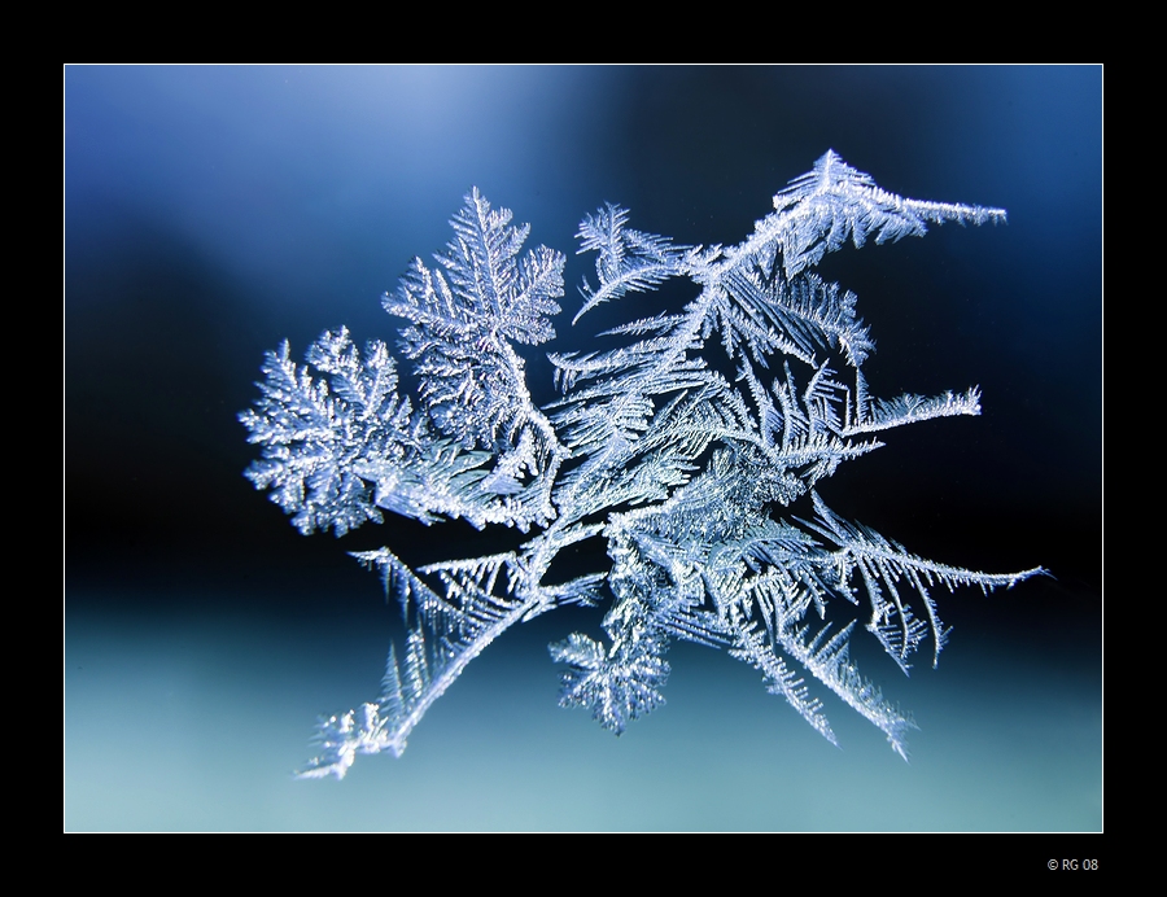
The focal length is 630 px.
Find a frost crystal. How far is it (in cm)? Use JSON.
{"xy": [623, 463], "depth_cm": 2.0}
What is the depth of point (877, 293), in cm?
2.2
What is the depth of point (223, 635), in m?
0.02
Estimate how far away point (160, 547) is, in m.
0.02
